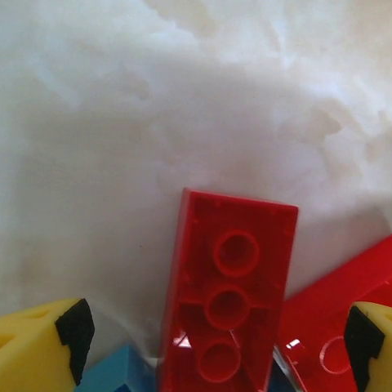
proximity winner the point at (x=373, y=45) vs the point at (x=200, y=361)	point at (x=200, y=361)
estimated depth of the upside-down red lego at (x=233, y=278) (inches)	3.7
farther from camera (the point at (x=238, y=114) vs the point at (x=355, y=365))	point at (x=238, y=114)
sensor-to-point at (x=347, y=341) distance (inches)	3.6
the point at (x=48, y=259) depth (from camera) (inches)	4.1
